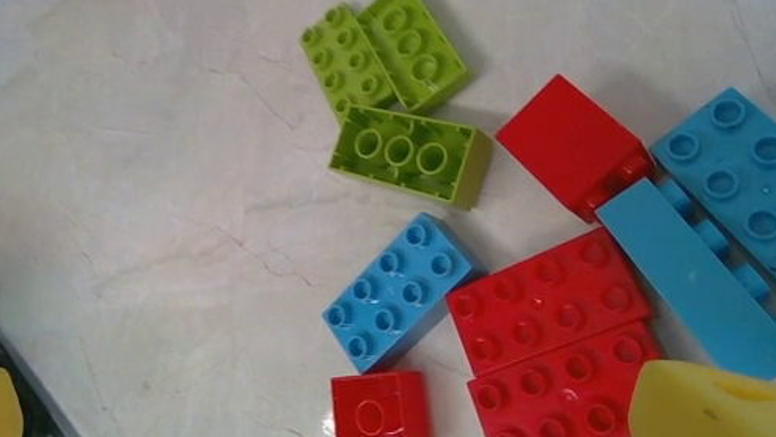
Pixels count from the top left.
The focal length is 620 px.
(1) If the two were slid sideways, each keeping its distance from the camera, until they overlapped in the picture, which of the blue brick at (754, 178) or the lime green brick at (343, 60) would be on top?
[1] the lime green brick
[2] the blue brick
Solution: [2]
(2) If you're looking at the lime green brick at (343, 60) in the image and want to look at the blue brick at (754, 178) next, which way do you shift your gaze, left or right?
[1] right
[2] left
Solution: [1]
(3) If the lime green brick at (343, 60) were mistakenly moved to exactly where the blue brick at (754, 178) is, would it shift to the left or right?
[1] left
[2] right
Solution: [2]
(4) Sorting objects by depth in ascending order, with depth measured from the camera, which comes last, the blue brick at (754, 178) or the lime green brick at (343, 60)?
[1] the lime green brick
[2] the blue brick
Solution: [1]
